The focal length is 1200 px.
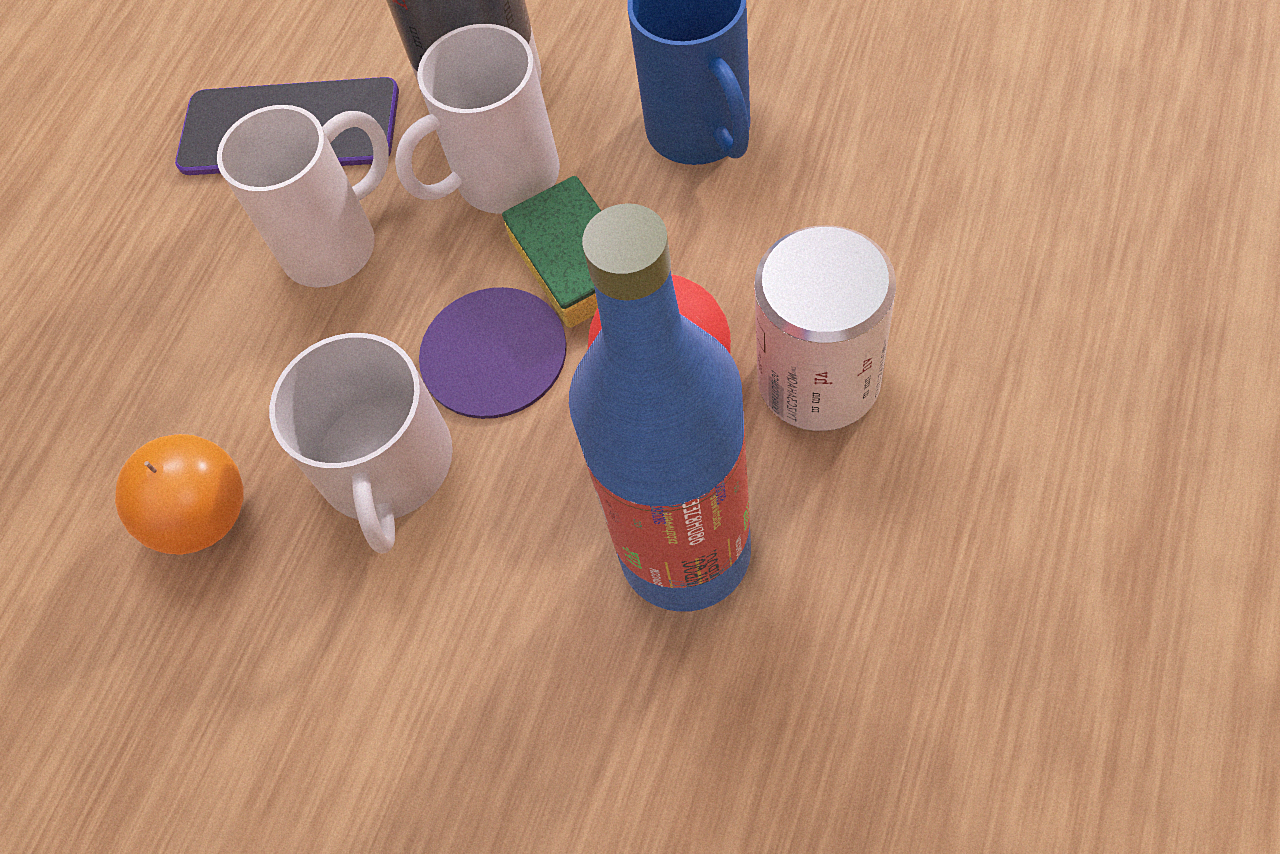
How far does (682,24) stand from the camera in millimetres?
793

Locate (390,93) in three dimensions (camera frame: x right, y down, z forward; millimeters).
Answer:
(-178, -239, 861)

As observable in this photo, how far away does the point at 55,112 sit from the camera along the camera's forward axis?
0.898 meters

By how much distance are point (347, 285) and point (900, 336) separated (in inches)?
14.21

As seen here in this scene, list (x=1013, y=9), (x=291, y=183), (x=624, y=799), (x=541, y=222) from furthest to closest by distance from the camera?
1. (x=1013, y=9)
2. (x=541, y=222)
3. (x=291, y=183)
4. (x=624, y=799)

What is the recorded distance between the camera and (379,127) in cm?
77.2

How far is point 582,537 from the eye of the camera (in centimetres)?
69.9

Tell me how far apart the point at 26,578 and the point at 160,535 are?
0.379ft

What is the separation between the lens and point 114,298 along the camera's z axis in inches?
32.04

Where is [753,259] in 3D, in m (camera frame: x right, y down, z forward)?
(0.073, -0.108, 0.775)

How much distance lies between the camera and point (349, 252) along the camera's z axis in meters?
0.784

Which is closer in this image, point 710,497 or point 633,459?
point 633,459

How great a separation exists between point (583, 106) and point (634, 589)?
14.23 inches

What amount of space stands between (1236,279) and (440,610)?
51.7cm

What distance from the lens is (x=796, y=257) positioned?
0.640m

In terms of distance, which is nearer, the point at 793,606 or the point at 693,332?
the point at 693,332

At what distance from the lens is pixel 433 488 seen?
71.8cm

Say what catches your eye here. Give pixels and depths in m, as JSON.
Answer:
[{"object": "sponge", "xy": [557, 246], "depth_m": 0.760}]
